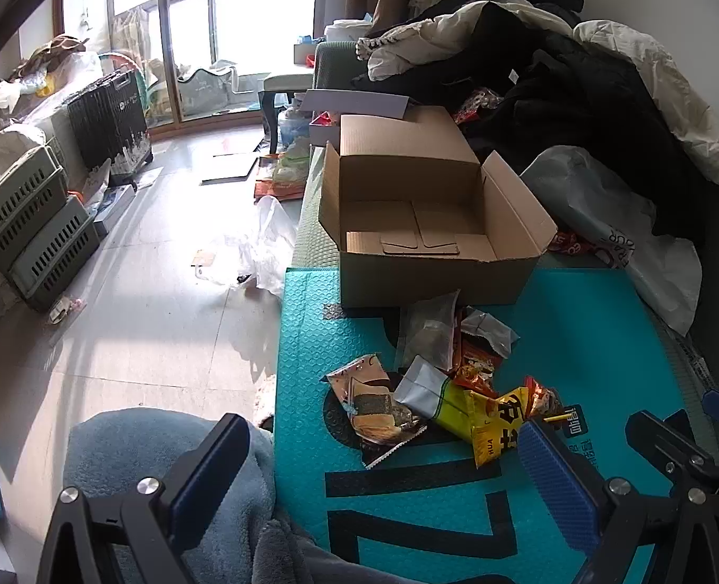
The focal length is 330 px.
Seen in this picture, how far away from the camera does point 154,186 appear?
4.508ft

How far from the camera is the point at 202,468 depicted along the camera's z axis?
2.87 inches

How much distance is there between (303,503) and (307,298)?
0.777 ft

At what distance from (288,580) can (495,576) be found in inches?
7.75

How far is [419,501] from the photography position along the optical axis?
0.244 m

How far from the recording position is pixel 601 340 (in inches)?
14.27

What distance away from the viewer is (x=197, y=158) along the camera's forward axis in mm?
1541

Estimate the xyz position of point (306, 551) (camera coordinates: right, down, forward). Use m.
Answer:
(-0.047, 0.204, 0.194)

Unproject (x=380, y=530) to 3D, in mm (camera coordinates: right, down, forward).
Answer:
(15, 208, 228)

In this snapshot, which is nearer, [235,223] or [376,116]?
[376,116]

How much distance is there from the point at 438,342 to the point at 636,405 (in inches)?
12.16

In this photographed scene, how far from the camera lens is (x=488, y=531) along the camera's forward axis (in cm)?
22.0

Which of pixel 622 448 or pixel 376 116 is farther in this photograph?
pixel 376 116

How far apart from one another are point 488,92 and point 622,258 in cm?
41.5

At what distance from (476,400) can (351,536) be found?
172mm

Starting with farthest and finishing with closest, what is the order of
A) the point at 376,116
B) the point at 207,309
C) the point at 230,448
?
1. the point at 207,309
2. the point at 376,116
3. the point at 230,448

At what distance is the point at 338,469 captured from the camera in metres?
0.266

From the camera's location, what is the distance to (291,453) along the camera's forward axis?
0.278 meters

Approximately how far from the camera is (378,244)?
1.504 ft

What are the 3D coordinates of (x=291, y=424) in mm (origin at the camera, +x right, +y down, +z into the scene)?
(-69, 129, 296)

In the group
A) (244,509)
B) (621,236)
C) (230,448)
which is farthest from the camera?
(621,236)

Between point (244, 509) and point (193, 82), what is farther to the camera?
point (193, 82)

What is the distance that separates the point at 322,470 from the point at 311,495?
0.026 meters
